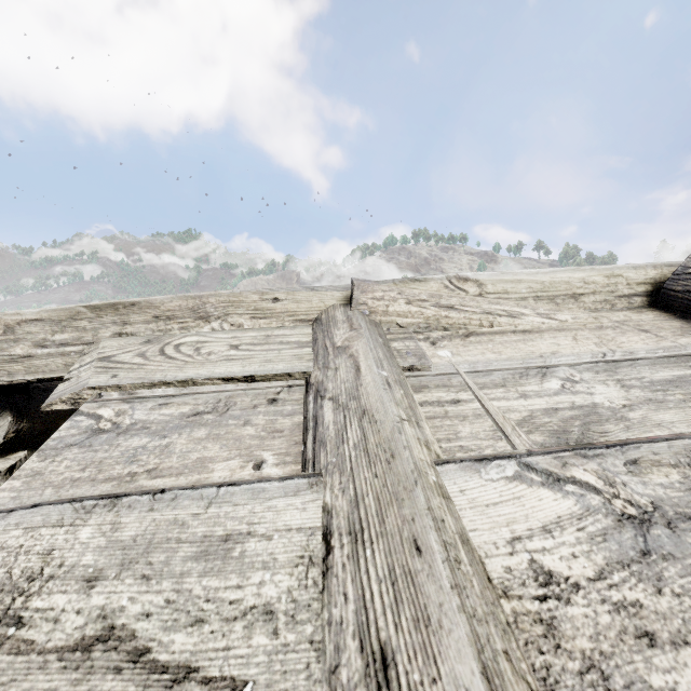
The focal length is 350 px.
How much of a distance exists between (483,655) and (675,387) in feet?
4.46

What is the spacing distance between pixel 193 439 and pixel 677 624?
128cm

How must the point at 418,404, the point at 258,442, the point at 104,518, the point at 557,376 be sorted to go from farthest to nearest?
the point at 557,376 > the point at 418,404 > the point at 258,442 > the point at 104,518

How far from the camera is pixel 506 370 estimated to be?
1504 mm

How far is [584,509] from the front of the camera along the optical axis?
0.81 meters

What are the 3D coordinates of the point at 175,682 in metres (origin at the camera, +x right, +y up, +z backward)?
(-0.29, -0.59, -0.60)

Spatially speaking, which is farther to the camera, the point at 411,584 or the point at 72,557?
the point at 72,557

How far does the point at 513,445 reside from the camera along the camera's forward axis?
43.5 inches

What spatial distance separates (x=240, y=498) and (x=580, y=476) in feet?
2.91

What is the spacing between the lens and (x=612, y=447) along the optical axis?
3.15 feet

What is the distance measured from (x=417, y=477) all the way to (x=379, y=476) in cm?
9

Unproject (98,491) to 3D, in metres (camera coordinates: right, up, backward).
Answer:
(-0.74, -0.44, -1.03)

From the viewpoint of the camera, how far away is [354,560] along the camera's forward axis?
0.71m

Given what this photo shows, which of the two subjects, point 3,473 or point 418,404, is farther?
point 3,473

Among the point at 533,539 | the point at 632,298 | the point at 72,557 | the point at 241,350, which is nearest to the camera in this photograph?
the point at 533,539

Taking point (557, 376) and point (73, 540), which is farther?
point (557, 376)

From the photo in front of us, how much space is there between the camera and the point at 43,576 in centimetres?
78

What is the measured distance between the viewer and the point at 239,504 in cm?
90

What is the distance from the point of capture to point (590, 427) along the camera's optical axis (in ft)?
3.82

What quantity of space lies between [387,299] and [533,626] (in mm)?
1492

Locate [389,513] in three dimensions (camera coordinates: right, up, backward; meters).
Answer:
(0.10, -0.38, -0.78)

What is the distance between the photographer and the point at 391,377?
1343mm

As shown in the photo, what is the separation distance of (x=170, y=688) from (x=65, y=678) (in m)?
0.20
